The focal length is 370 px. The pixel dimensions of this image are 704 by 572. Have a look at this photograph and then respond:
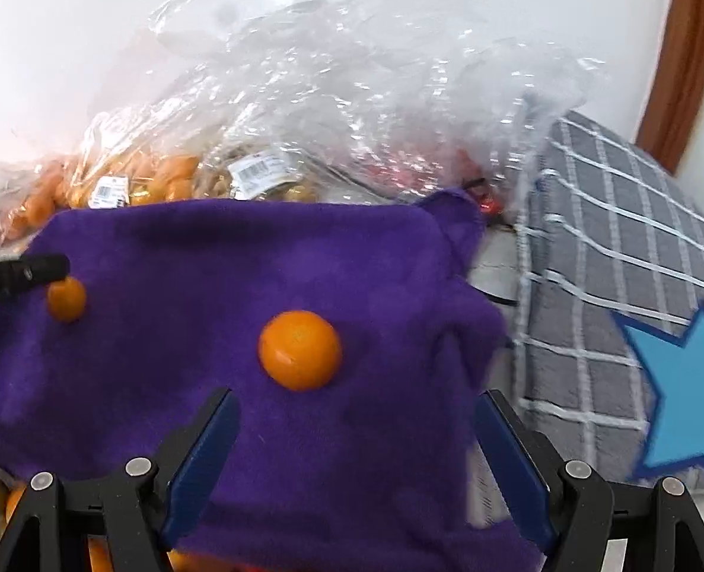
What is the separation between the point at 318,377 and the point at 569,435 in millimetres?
126

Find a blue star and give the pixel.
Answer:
[697,396]

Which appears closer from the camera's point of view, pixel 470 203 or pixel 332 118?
pixel 470 203

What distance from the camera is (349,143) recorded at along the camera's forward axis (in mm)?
282

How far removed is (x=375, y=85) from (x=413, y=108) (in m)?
0.04

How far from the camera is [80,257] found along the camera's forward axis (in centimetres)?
24.5

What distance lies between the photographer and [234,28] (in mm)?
279

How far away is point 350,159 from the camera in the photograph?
27.9 cm

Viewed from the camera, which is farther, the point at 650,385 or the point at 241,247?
the point at 241,247

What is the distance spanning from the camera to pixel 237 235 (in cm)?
25.1

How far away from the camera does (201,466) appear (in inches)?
2.96

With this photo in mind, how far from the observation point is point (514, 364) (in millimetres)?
182

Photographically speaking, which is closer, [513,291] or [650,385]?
[650,385]

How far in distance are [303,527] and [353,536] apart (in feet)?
0.07

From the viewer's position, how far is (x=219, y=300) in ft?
0.73

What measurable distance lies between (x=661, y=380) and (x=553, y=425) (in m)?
0.09

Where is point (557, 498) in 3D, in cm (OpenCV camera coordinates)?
(4.4, 4.5, 5.9)

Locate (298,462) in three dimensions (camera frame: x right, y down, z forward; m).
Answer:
(-0.025, 0.082, 0.155)
